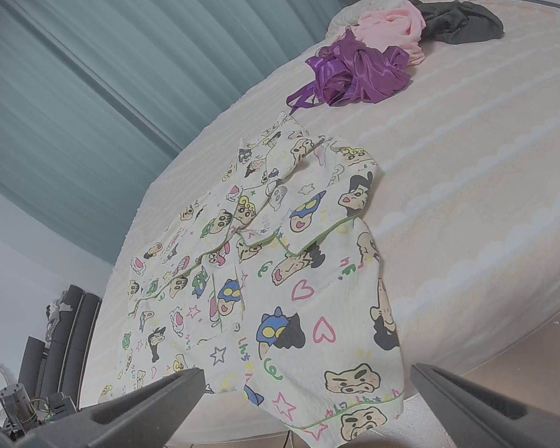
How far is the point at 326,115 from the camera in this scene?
1.343ft

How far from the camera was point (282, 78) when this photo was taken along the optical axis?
34.93 inches

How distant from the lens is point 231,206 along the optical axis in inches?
15.98

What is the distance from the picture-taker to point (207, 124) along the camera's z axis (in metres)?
1.580

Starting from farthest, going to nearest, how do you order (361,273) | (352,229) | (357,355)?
1. (352,229)
2. (361,273)
3. (357,355)

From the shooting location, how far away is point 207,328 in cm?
25.4

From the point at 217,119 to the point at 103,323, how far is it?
1.144 meters

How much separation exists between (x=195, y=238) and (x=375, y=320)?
1.255 feet

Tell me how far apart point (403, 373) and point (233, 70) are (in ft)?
5.756

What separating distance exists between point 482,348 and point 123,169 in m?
2.181

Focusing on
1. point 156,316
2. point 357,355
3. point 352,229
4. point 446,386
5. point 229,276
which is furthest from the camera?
point 156,316

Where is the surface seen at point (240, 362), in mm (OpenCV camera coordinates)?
(-44, 141, 203)

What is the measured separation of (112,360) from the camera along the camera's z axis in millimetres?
417

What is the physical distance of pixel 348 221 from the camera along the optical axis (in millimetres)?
213

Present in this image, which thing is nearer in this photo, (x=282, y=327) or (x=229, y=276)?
(x=282, y=327)

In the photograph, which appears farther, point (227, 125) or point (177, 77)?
point (177, 77)

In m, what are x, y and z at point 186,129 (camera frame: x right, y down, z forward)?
(-0.692, -0.708, 1.571)

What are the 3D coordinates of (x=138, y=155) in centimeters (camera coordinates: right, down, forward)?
(-110.9, -55.9, 160.5)

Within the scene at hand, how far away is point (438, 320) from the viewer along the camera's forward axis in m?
0.133

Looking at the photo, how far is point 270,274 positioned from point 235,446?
0.743 metres

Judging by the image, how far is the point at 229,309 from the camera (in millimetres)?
250

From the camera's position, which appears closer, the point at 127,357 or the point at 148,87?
the point at 127,357

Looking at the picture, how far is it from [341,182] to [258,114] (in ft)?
1.927
